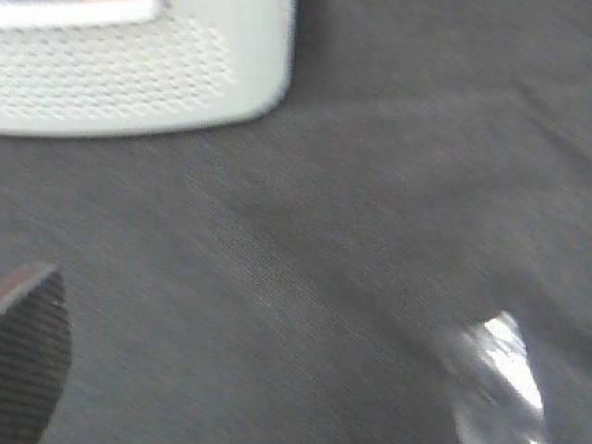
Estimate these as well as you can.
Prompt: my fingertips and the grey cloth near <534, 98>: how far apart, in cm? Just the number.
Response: 38.1

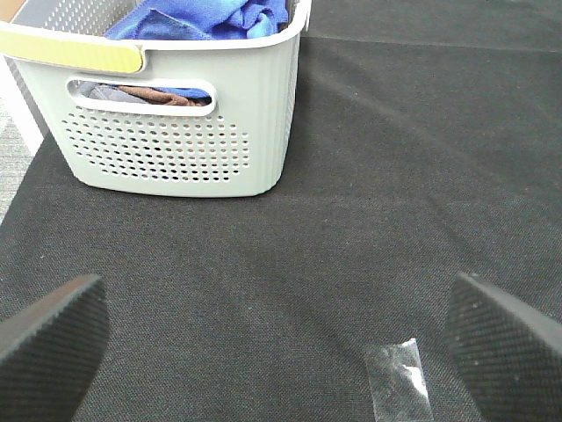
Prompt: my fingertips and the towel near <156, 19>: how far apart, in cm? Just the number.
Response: 43.4

